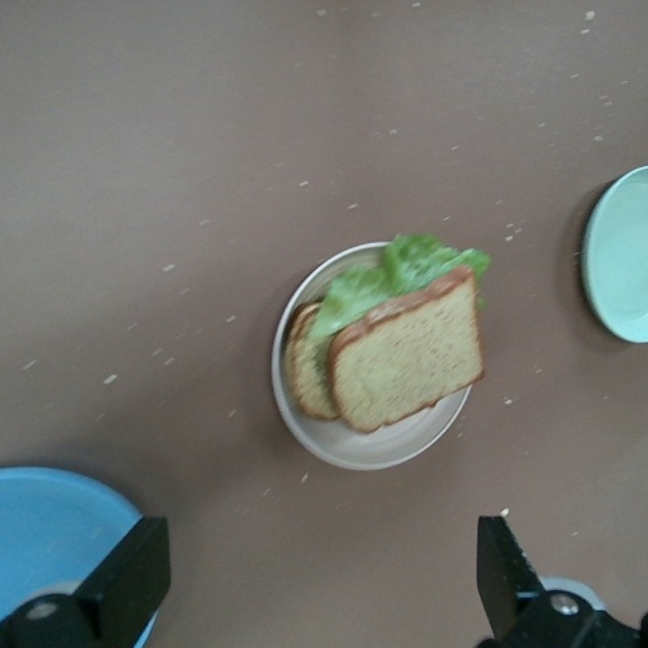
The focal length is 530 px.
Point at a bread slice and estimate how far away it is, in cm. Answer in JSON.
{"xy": [415, 350], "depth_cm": 43.8}
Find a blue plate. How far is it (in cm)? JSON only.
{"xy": [10, 533], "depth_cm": 36.5}
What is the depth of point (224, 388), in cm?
42.7
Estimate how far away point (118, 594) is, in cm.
11.8
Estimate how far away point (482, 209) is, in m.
0.513
